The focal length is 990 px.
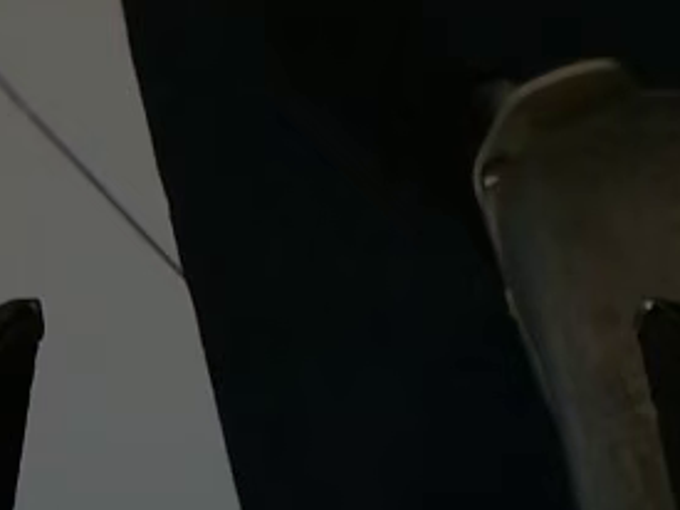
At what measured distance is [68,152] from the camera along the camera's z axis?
0.58m

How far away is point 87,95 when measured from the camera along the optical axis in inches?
22.67

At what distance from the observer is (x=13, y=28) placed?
569 millimetres

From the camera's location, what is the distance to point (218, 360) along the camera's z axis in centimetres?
59.1
